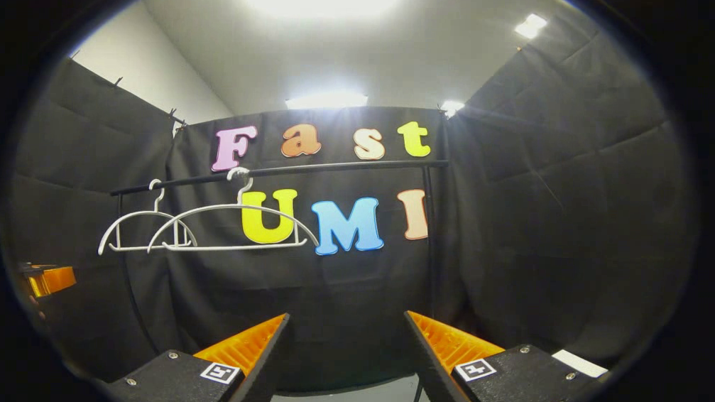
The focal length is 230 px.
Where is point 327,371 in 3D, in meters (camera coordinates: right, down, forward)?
(-0.147, 1.027, 0.880)

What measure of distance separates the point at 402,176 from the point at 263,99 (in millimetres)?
2642

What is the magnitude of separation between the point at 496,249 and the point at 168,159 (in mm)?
1856

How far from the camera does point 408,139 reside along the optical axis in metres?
1.323

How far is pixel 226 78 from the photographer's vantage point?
211.7 centimetres

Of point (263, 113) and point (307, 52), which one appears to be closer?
point (263, 113)

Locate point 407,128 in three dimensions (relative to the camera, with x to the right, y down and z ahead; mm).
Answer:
(322, -520, 1354)

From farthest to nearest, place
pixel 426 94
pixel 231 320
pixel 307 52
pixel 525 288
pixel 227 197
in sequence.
pixel 426 94 → pixel 307 52 → pixel 227 197 → pixel 231 320 → pixel 525 288

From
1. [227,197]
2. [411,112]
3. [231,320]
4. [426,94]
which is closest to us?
[231,320]

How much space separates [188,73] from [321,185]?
2477mm

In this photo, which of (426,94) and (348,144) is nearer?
(348,144)

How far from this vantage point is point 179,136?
1105mm

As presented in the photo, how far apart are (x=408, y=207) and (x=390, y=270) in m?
0.379

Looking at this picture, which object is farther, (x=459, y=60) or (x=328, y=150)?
(x=459, y=60)

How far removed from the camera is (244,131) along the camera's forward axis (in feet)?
4.004

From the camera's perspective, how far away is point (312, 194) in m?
1.134

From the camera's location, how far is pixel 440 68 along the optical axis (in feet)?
7.532

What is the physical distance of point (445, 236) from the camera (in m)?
1.103

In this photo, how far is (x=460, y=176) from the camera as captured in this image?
3.617 ft

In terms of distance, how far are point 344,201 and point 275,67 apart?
2270 millimetres

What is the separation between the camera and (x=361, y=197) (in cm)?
115.4

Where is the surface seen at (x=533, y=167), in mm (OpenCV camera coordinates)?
(637, -144, 629)

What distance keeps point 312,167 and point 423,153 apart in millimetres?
993
